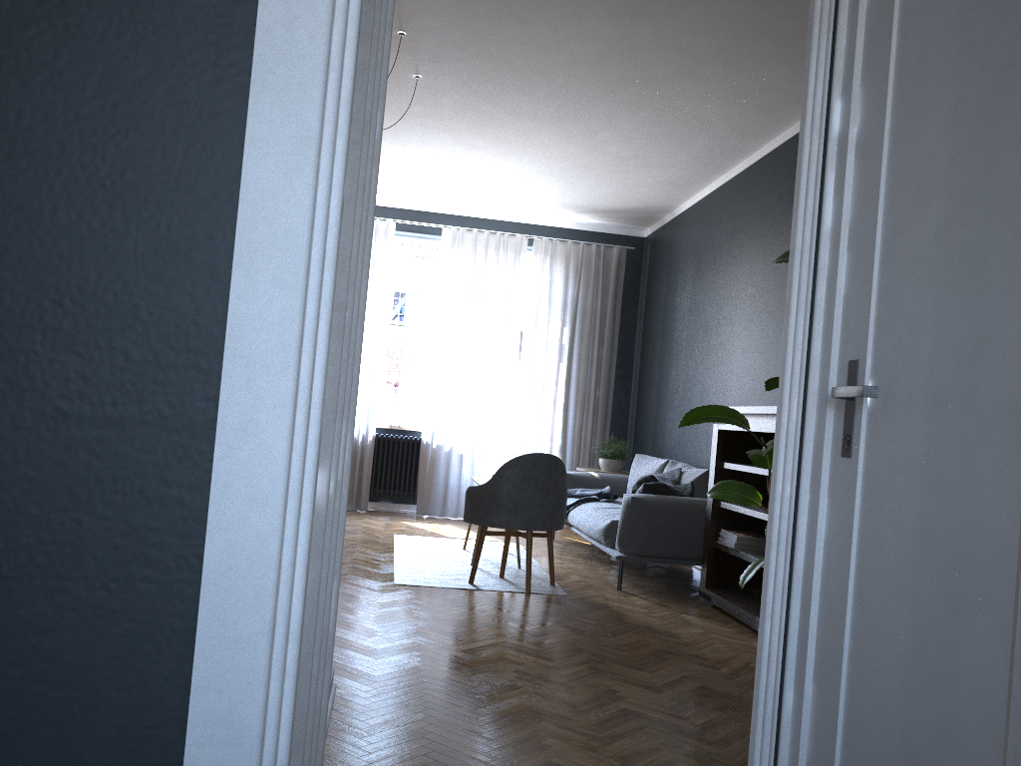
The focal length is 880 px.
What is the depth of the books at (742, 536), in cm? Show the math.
Edges: (718, 536), (764, 541)
Real size ≈ 26.5 cm
Size in pixels = sqrt((764 - 718)^2 + (541 - 536)^2) = 46 px
Distance = focal length * real size / size in pixels = 880 * 26.5 / 46 = 507.0 cm
